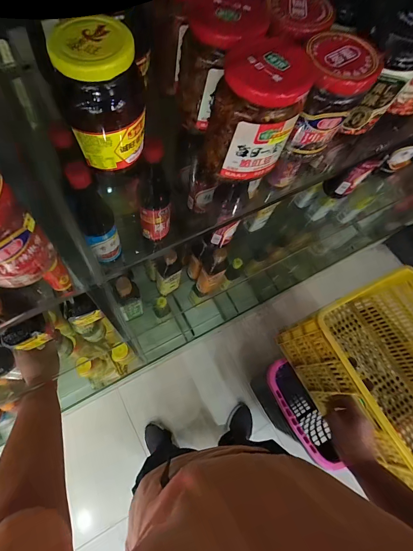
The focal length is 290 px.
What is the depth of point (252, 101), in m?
0.214
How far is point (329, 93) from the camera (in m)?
0.234
